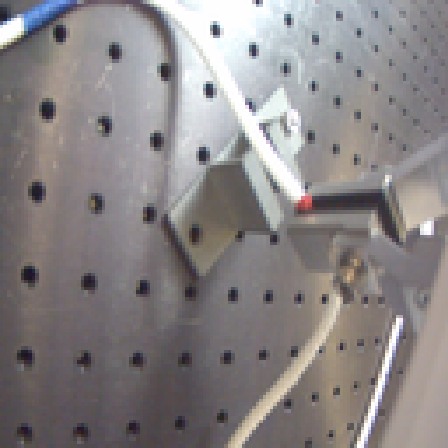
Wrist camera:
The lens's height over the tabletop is 5.8 in.
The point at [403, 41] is 0.0 in above the tabletop.
